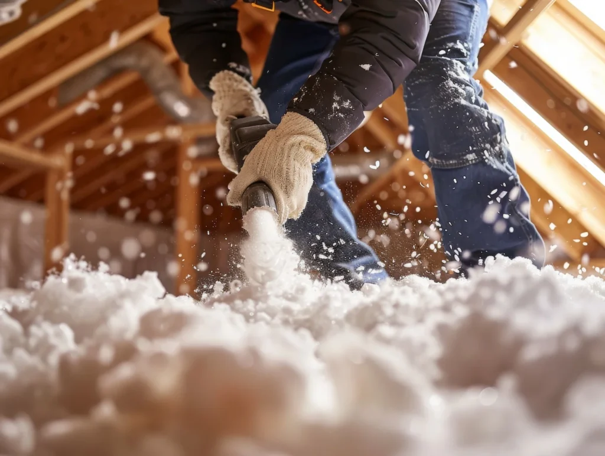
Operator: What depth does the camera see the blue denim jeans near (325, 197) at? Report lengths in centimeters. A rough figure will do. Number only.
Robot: 154
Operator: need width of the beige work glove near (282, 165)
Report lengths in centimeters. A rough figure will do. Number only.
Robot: 11
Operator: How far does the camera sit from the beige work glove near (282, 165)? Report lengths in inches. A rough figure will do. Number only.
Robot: 50
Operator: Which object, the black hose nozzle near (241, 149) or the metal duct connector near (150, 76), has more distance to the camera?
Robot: metal duct connector
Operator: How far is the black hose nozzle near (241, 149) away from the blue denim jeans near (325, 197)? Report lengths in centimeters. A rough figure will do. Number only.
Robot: 23
